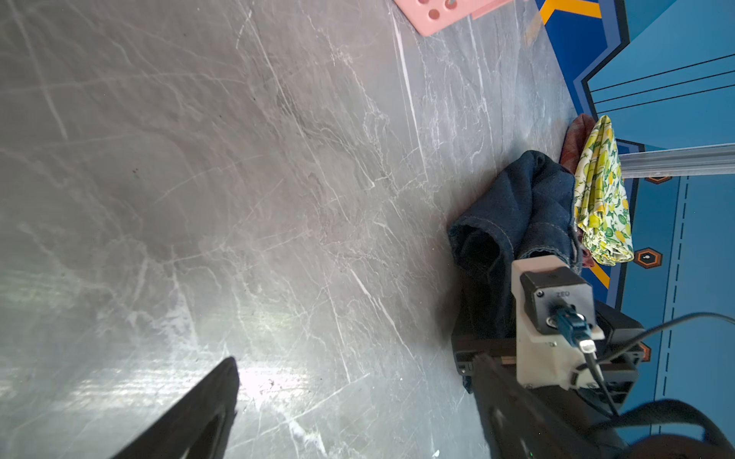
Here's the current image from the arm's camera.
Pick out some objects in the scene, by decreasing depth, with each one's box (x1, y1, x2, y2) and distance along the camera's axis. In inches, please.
1. brown cloth: [560, 114, 595, 268], 18.7 in
2. yellow floral cloth: [574, 116, 634, 266], 16.3 in
3. blue denim jeans: [448, 150, 582, 339], 11.0 in

